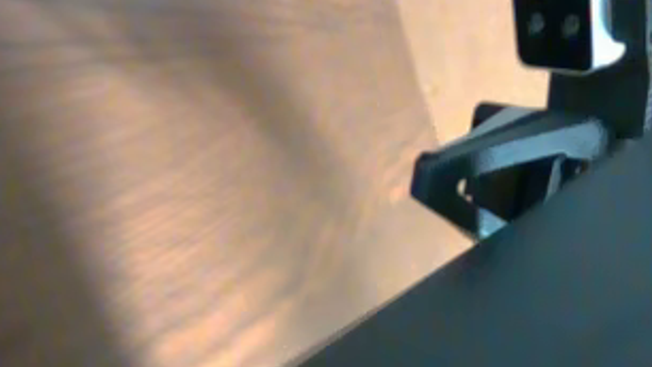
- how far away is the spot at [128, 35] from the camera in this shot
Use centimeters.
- 41.7 cm
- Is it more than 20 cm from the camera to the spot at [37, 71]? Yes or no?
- yes
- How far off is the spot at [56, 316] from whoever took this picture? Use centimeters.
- 31.5 cm
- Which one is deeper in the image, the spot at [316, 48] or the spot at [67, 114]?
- the spot at [316, 48]
